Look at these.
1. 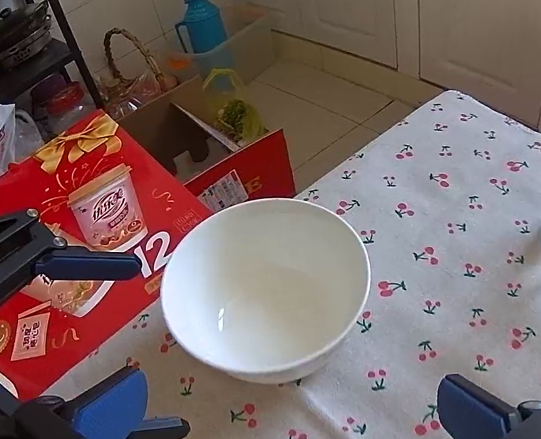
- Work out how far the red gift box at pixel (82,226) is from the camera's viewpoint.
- 42 cm.
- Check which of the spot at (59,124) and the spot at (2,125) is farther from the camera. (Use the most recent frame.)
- The spot at (59,124).
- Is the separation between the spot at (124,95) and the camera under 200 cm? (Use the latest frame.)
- Yes.
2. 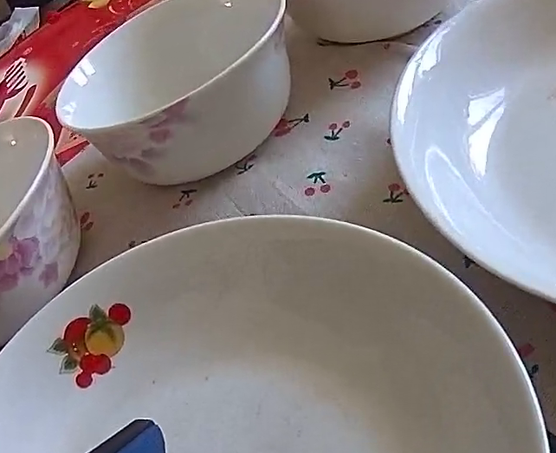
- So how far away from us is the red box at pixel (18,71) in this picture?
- 56 cm.
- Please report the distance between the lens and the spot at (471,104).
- 23 cm.
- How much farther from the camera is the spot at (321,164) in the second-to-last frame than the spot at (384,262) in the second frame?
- 109 cm.
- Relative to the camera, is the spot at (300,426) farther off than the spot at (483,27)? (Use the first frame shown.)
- No.
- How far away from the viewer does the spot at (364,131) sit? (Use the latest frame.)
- 26 cm.
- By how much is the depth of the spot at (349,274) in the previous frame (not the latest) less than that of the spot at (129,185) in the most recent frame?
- 5 cm.
